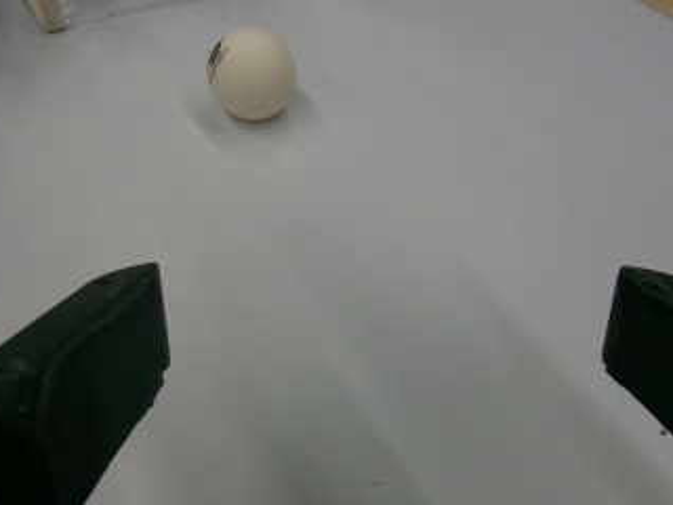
<question>I'd like to know the width of the white ping-pong ball. Measure in mm.</question>
<answer>38 mm</answer>
